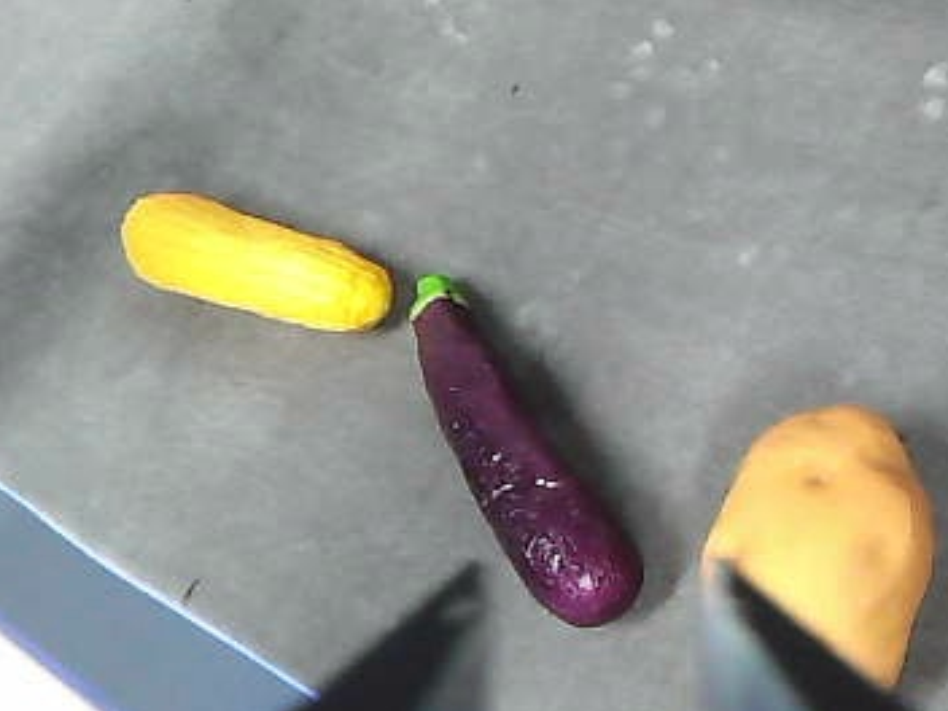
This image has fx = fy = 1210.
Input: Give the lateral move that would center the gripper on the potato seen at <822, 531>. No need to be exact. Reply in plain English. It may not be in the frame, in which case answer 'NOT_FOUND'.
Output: It's 6 centimetres right.
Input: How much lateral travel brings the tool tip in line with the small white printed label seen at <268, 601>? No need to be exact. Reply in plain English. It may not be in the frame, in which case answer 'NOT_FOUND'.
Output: NOT_FOUND
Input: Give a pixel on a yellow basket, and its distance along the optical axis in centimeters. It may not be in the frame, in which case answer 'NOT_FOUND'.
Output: NOT_FOUND
